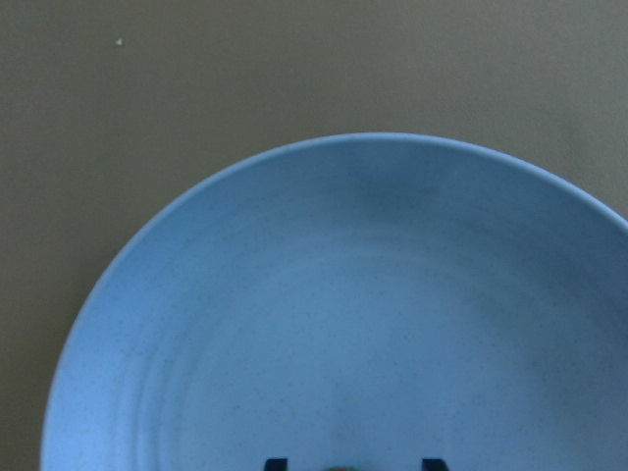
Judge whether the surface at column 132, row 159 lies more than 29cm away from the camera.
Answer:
Nope.
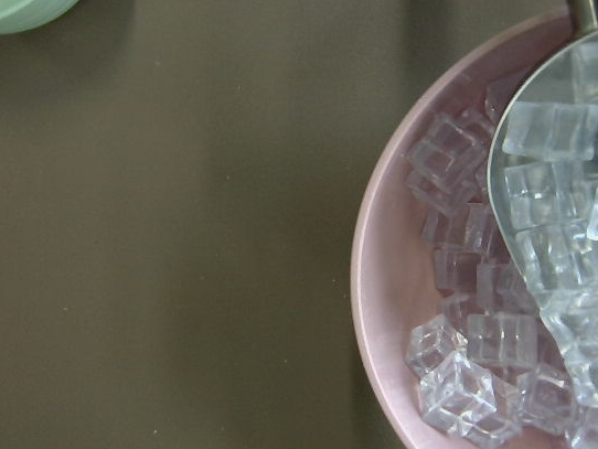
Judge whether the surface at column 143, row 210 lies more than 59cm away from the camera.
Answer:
Nope.
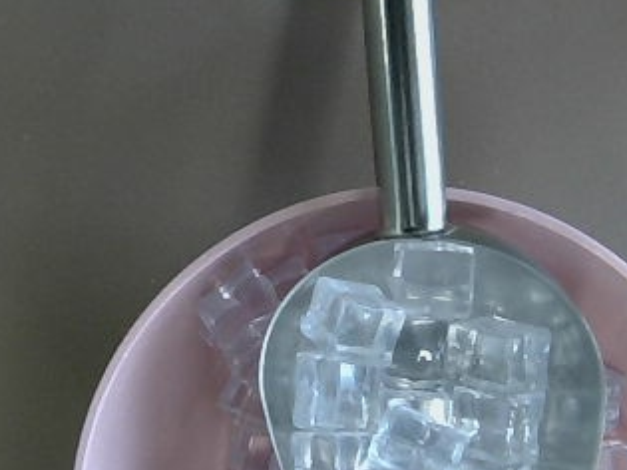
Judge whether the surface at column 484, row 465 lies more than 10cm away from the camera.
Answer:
Yep.
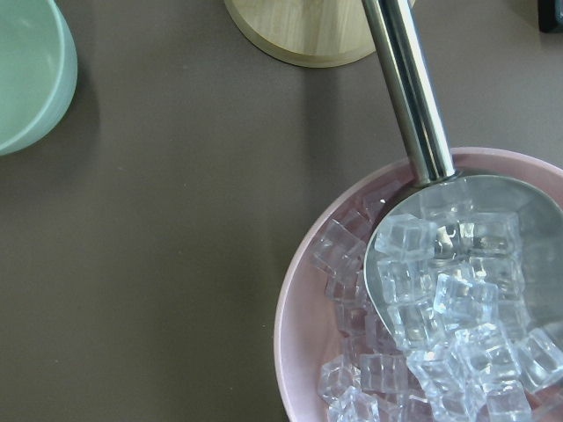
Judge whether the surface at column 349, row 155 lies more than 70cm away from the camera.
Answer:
Nope.
